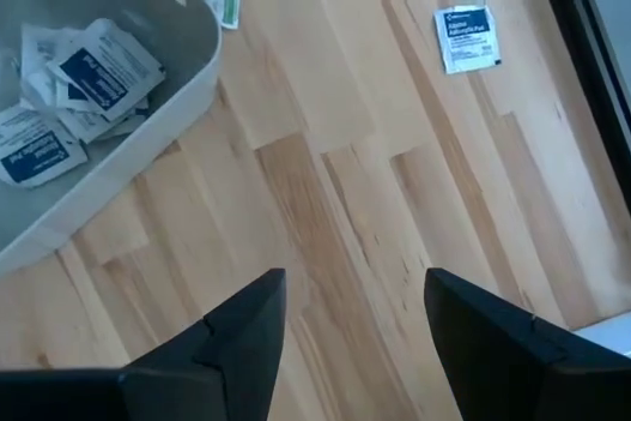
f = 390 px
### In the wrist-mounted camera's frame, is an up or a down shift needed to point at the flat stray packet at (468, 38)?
Nudge it up.

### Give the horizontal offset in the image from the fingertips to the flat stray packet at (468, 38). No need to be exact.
About 0.10 m to the right.

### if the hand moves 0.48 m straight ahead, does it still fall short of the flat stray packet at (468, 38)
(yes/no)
no

